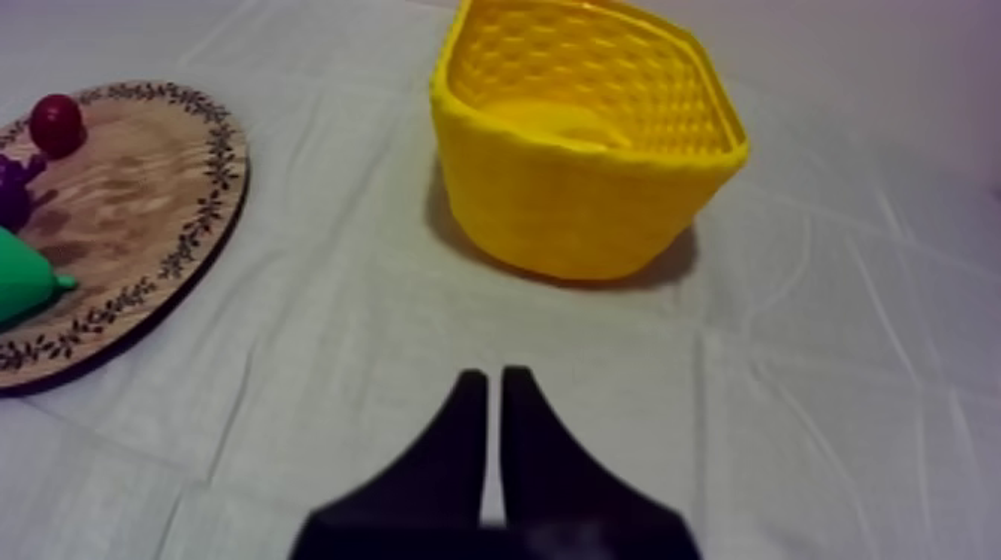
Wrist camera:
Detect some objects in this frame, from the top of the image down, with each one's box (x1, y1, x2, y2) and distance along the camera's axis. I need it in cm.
- yellow basket: [430, 0, 748, 280]; 44.9 cm
- round wooden board: [0, 82, 247, 393]; 34.1 cm
- red toy cherry: [30, 94, 85, 159]; 32.7 cm

